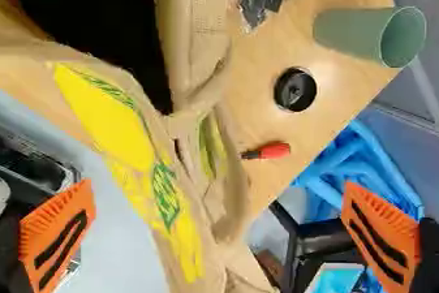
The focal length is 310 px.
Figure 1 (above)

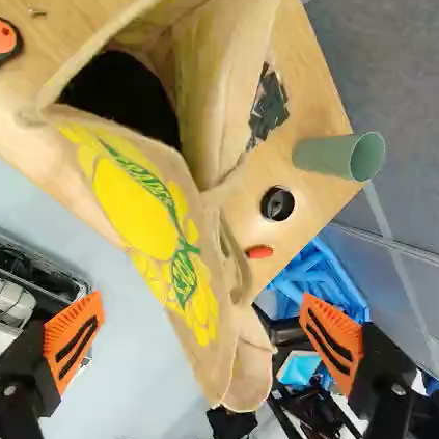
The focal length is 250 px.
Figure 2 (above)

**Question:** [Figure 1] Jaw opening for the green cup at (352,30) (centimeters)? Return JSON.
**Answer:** {"result_cm": 7.9}

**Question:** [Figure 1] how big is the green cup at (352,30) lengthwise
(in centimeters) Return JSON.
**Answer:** {"result_cm": 17.1}

